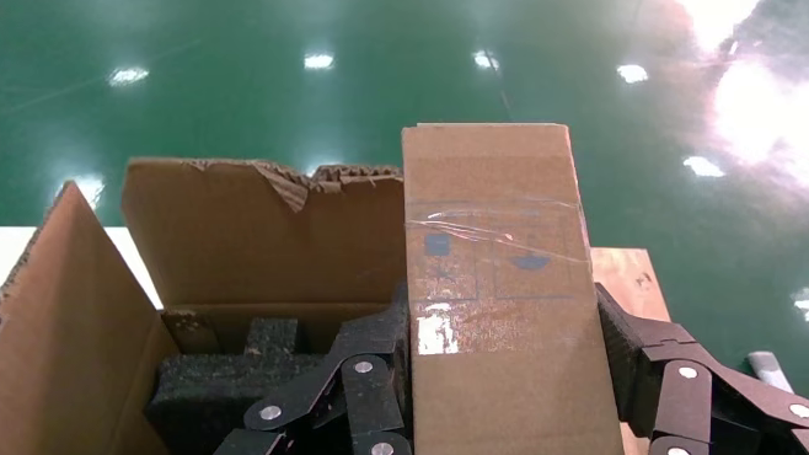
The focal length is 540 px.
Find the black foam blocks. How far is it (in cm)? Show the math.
Pixel: (209, 387)
Edges: (159, 435), (290, 320)
Apparent size = sqrt((290 - 159)^2 + (435 - 320)^2) = 174 px
Real size: about 13.7 cm
Distance from the camera = focal length * real size / apparent size = 540 * 13.7 / 174 = 42.5 cm
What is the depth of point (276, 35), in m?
1.985
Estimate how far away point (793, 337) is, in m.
1.525
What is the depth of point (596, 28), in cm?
233.3
